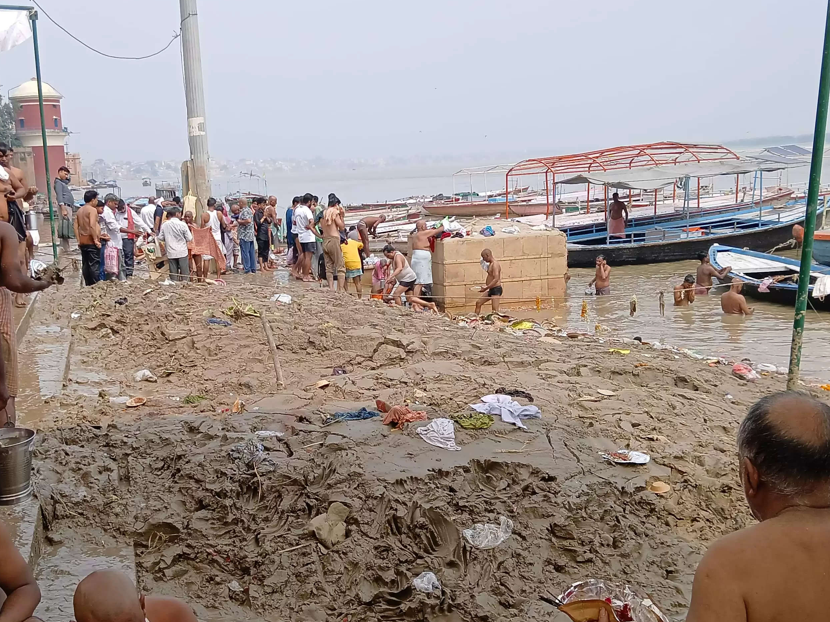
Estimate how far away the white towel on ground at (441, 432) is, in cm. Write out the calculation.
Edge pixels: (416, 430), (454, 430)
Actual size ≈ 27.3 cm
Size in pixels = 454 - 416 = 38 px
Focal length ≈ 910 px
Distance from the camera = focal length · actual size / size in pixels = 910 · 27.3 / 38 = 653.8 cm
